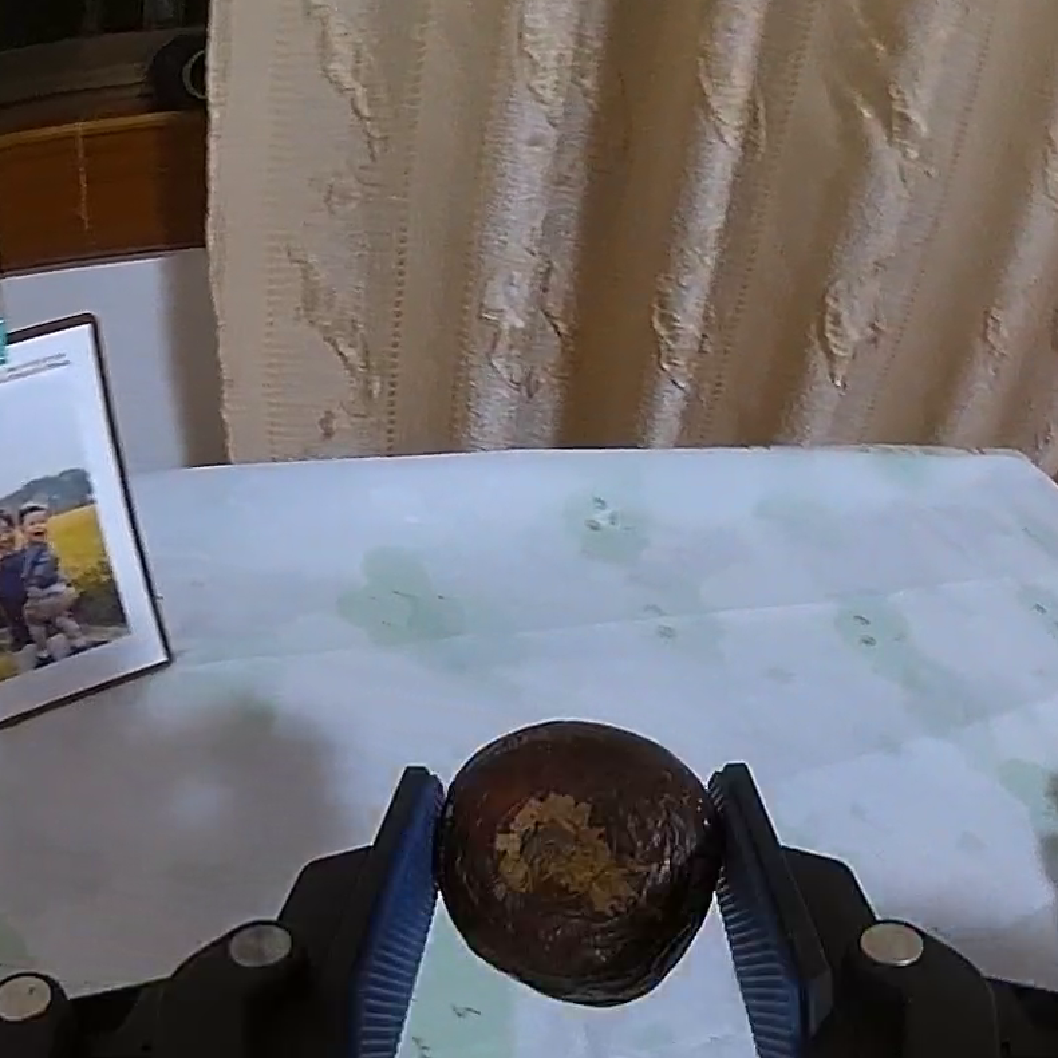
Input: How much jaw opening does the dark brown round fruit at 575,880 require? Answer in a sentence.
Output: To fit around the dark brown round fruit at 575,880, the fingers should spread 3.8 centimeters.
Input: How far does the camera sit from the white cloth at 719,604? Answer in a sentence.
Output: The white cloth at 719,604 has a depth from the camera of 39.0 centimeters.
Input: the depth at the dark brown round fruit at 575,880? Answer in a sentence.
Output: The dark brown round fruit at 575,880 is at a depth of 10.3 centimeters.
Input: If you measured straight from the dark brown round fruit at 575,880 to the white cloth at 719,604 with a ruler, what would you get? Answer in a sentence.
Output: The actual distance between the dark brown round fruit at 575,880 and the white cloth at 719,604 is close to 29.7 centimeters.
